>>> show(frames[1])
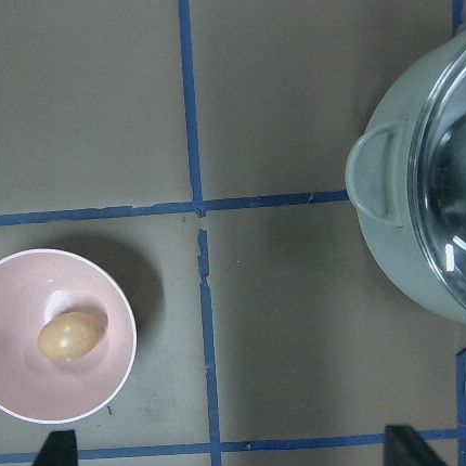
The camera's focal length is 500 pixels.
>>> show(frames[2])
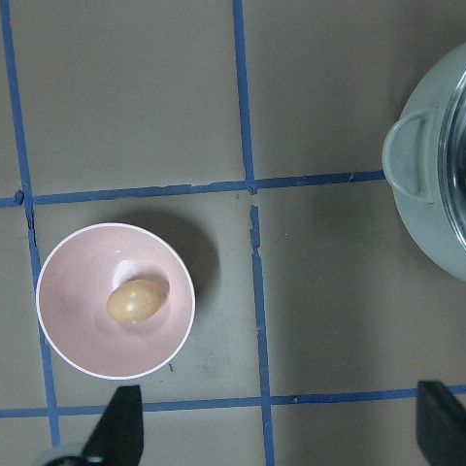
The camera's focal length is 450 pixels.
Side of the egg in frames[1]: left.
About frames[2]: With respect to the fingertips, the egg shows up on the left side of the frame.
